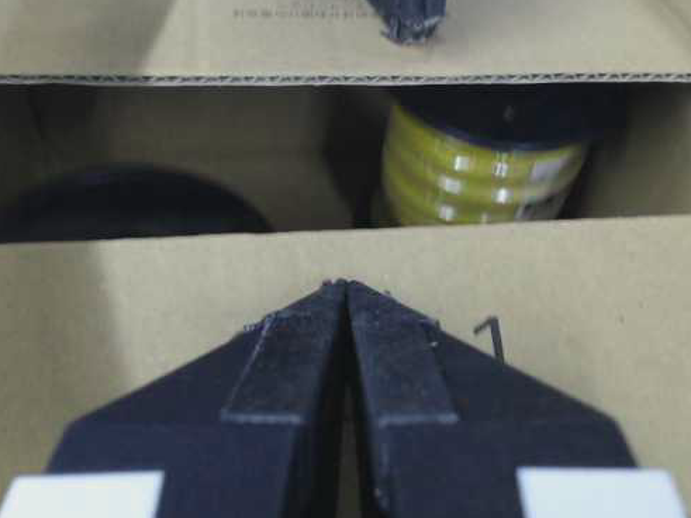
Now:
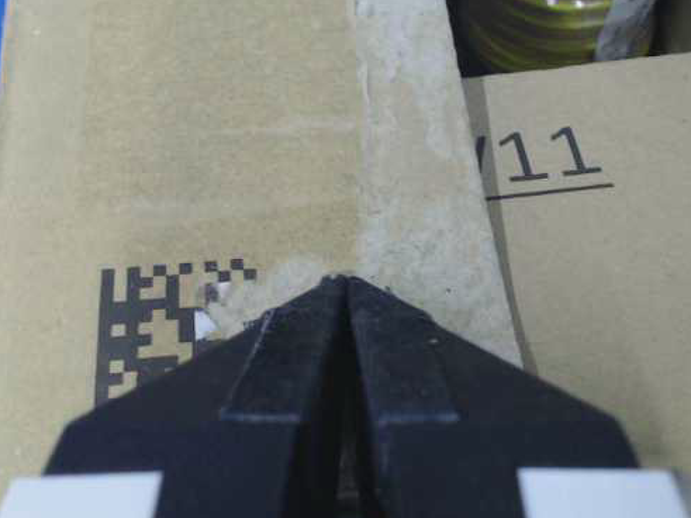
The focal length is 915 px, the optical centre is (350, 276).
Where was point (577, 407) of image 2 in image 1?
on the gripper
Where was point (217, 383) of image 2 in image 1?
on the gripper
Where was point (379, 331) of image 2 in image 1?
on the gripper
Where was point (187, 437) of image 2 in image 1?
on the gripper
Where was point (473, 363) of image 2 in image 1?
on the gripper
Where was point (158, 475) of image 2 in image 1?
on the gripper
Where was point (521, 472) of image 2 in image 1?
on the gripper
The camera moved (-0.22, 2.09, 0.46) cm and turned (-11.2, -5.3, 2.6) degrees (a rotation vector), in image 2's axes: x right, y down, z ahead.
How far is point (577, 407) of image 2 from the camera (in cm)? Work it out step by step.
Match in image 1: it moves with the camera, so can't triangulate
Depth ~ 10.0 cm
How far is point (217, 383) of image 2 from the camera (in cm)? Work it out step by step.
Match in image 1: it moves with the camera, so can't triangulate
Depth ~ 10.8 cm
